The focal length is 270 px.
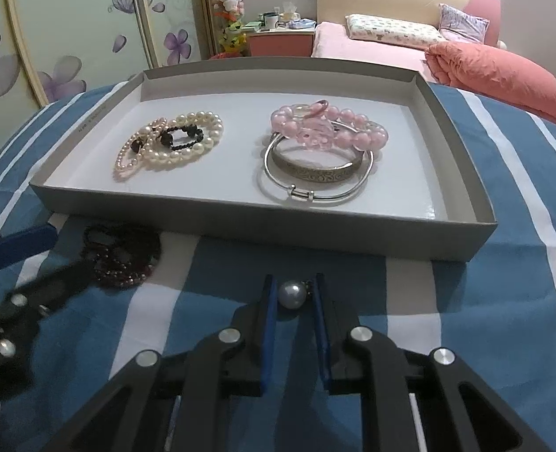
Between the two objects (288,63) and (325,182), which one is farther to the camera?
(288,63)

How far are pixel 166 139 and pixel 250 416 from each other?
0.663ft

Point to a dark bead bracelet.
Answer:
(123, 256)

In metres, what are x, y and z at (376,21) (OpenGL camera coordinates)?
(0.621, 1.335, -1.312)

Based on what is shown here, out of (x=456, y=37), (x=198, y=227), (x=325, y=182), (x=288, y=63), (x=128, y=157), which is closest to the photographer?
(x=198, y=227)

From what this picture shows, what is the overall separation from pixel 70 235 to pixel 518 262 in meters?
0.310

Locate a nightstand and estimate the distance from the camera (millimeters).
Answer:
(279, 40), 1511 millimeters

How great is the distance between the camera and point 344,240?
0.412 ft

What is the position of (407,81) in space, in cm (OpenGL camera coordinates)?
(13.1, 14.8, -22.6)

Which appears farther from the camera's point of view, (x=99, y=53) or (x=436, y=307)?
(x=99, y=53)

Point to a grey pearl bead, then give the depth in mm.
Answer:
(291, 295), 118 mm

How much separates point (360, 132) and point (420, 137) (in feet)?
0.238

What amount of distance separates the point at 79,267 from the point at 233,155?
13.0 cm

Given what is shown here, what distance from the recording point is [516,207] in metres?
0.146

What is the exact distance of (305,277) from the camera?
0.132 m

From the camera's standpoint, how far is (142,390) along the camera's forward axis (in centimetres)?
5.5

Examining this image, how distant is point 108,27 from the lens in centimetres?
83.5

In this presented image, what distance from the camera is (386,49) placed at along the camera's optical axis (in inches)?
46.21

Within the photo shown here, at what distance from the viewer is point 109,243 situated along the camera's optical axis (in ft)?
0.489

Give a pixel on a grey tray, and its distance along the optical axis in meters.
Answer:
[251,223], 0.127 meters

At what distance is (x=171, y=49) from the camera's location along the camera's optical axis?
1.361m
